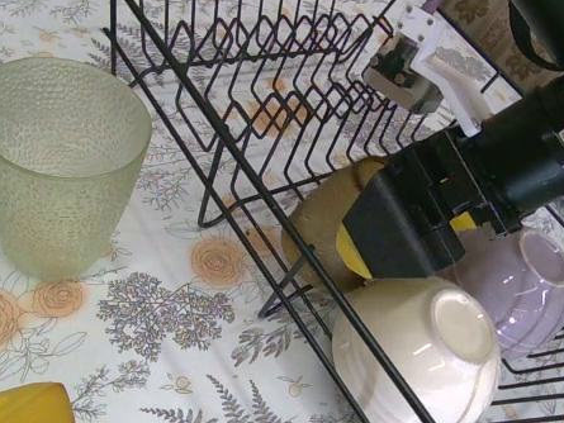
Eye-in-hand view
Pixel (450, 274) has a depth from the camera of 14.7 inches.
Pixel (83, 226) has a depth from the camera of 9.9 inches.
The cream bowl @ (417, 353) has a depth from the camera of 11.0 inches.
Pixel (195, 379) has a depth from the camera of 11.9 inches.
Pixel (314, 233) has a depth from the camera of 11.5 inches.
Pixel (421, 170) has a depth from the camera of 9.6 inches.
